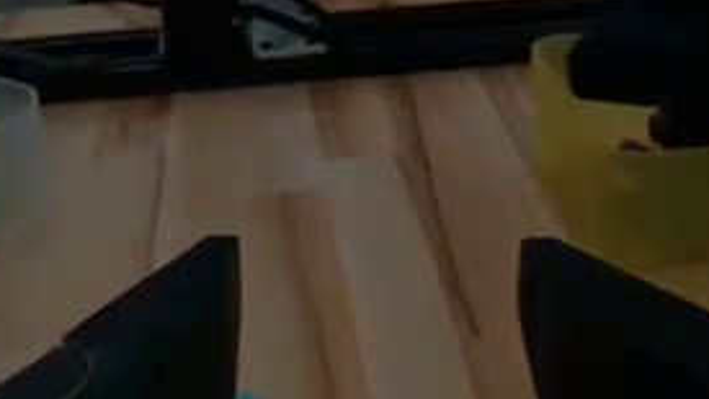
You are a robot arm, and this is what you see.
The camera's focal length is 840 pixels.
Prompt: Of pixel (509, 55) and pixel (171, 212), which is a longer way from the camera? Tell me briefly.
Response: Comparing pixel (171, 212) and pixel (509, 55), the more distant object is pixel (509, 55).

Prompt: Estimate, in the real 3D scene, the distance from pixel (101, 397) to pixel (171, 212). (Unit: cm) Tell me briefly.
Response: Taking depth into account, pixel (101, 397) and pixel (171, 212) are 39.5 cm apart.

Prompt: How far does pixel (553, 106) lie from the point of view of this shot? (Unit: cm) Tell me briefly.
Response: The z-distance from the camera to pixel (553, 106) is 45.2 cm.

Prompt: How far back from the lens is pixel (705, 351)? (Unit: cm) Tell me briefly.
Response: Pixel (705, 351) has a depth from the camera of 7.5 cm.

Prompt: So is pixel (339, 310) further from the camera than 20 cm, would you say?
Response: yes

